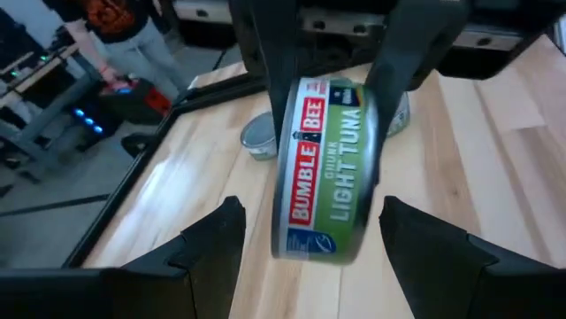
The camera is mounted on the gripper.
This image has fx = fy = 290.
distant one of the spot at pixel <190, 190>, the green-labelled tuna can @ <326, 173> = spot at pixel <190, 190>
the spot at pixel <494, 114> depth from viewpoint (cm) = 35.4
camera depth of the spot at pixel <354, 31> (cm) = 14.5
